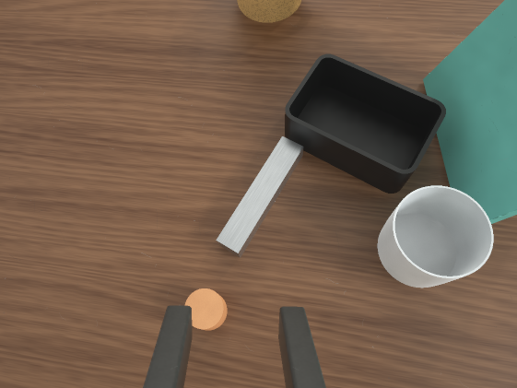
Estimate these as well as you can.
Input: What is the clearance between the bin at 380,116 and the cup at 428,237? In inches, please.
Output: 0.8
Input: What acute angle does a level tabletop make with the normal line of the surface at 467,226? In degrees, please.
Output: 1
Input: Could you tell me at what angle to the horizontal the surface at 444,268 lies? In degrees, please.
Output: 1
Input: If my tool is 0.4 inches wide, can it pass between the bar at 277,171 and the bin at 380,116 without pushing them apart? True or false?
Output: false
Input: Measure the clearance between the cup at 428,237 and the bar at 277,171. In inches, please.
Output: 4.0
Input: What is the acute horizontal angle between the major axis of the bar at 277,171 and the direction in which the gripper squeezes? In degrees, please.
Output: 59
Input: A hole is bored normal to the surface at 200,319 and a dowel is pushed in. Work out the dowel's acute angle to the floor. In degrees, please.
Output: 90
